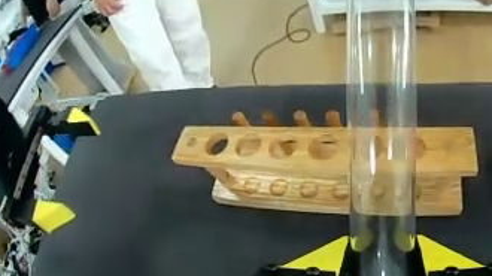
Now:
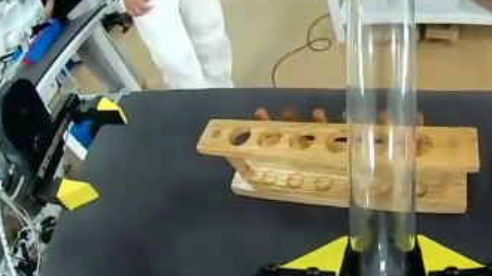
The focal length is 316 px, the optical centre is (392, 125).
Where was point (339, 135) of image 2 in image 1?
[323, 139]
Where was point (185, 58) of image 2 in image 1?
[163, 56]
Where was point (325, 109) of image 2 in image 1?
[307, 111]
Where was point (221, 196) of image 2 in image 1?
[202, 206]
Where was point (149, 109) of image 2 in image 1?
[122, 118]
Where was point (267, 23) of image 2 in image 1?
[245, 15]
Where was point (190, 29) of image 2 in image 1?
[167, 25]
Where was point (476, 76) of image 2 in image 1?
[458, 63]
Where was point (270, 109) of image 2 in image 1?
[248, 113]
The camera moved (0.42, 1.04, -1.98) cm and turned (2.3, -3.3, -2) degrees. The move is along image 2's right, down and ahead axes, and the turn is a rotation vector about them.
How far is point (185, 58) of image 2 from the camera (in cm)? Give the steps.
Same point in image 1: (163, 56)
Lens distortion: too large to triangulate
Depth: about 101.9 cm
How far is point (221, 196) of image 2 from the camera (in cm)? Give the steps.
Same point in image 1: (202, 206)
Lens distortion: too large to triangulate
Depth: about 30.5 cm
